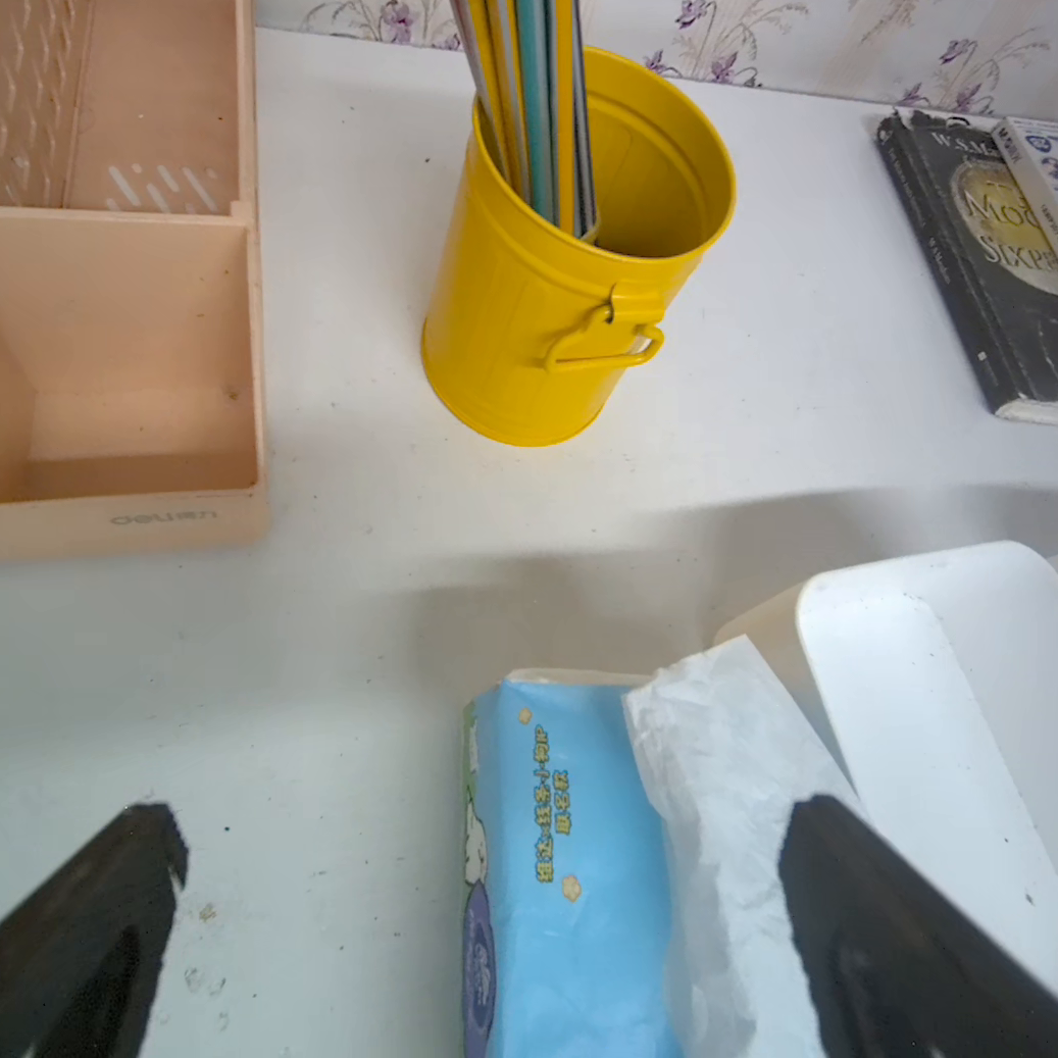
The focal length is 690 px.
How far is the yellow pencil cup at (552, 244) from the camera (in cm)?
22.7
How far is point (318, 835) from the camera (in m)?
0.220
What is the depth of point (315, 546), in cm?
26.1
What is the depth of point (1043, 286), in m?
0.419
